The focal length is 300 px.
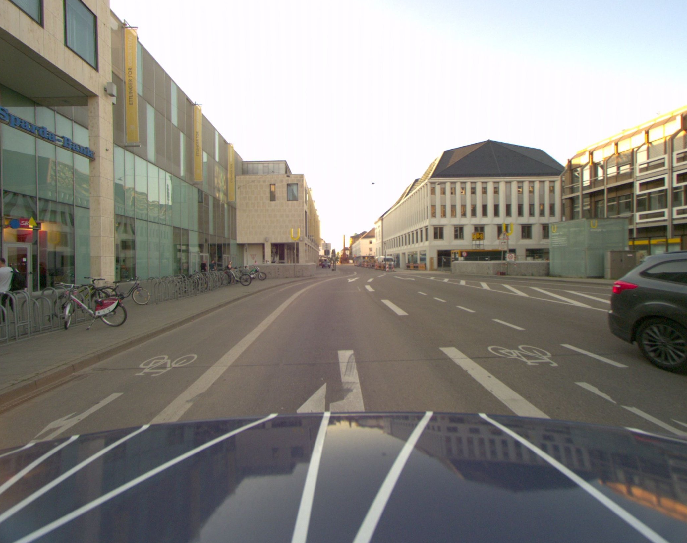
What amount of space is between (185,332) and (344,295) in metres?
7.28

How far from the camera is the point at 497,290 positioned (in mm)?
13995

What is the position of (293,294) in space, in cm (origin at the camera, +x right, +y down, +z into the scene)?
(-245, 110, 1417)

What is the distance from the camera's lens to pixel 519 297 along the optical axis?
11.6 metres

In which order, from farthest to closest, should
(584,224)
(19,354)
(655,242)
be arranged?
(655,242) → (584,224) → (19,354)

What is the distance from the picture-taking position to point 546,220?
1758 inches

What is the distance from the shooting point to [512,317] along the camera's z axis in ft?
26.1

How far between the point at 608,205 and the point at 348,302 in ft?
114

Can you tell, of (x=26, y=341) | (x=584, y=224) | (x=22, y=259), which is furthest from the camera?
(x=584, y=224)

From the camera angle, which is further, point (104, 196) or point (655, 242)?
point (655, 242)

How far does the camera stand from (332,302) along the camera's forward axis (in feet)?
37.0

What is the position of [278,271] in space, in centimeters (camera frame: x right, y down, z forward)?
(-578, -5, 2602)

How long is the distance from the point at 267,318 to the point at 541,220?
157 feet

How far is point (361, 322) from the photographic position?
7803 millimetres

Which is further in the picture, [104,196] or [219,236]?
[219,236]

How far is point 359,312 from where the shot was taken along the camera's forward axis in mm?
9199

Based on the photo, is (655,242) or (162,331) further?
(655,242)

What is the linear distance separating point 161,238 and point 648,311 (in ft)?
88.8

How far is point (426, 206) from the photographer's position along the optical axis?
148 ft

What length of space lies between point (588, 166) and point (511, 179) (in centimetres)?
1259

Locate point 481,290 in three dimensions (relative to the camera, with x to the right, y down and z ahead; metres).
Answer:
(6.14, 0.83, 14.06)

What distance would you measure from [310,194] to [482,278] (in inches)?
1276

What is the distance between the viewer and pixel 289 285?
19.3m
